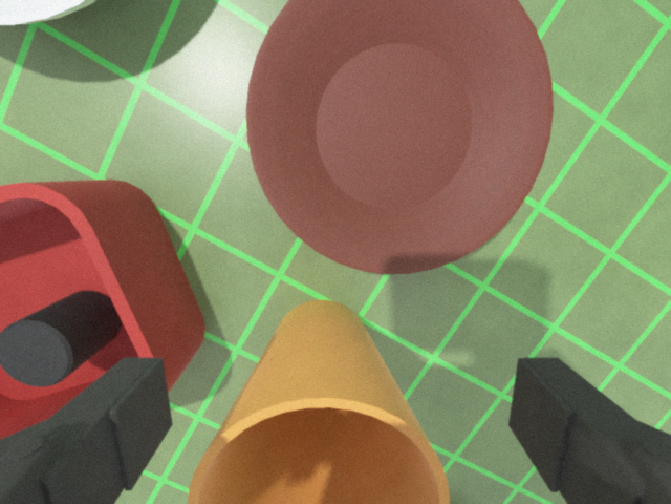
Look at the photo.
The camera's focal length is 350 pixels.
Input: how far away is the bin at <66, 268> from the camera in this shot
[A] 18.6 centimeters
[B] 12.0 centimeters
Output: A
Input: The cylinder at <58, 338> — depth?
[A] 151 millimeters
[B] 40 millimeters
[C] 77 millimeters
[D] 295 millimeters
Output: A
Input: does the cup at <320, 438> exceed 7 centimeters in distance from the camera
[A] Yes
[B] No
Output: A
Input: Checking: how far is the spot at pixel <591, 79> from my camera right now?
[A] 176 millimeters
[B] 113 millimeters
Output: A
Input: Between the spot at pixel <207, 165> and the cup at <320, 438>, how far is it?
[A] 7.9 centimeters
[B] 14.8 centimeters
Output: B
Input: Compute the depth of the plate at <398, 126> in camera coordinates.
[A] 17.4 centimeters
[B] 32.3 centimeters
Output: A
